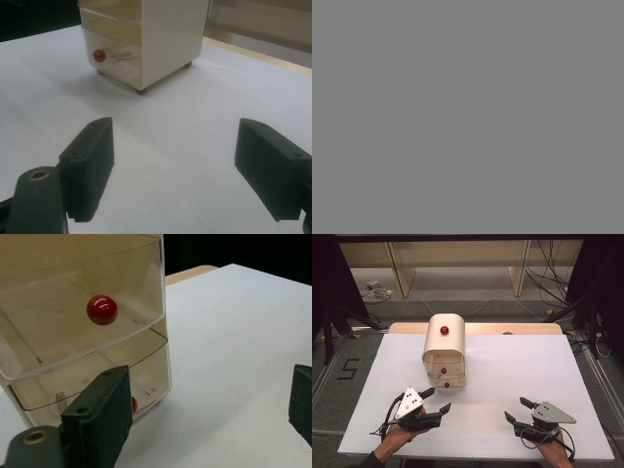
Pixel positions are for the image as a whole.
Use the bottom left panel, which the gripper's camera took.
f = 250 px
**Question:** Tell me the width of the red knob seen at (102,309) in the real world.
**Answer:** About 1.6 centimeters

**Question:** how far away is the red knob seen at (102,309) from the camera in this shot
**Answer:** About 14.2 centimeters

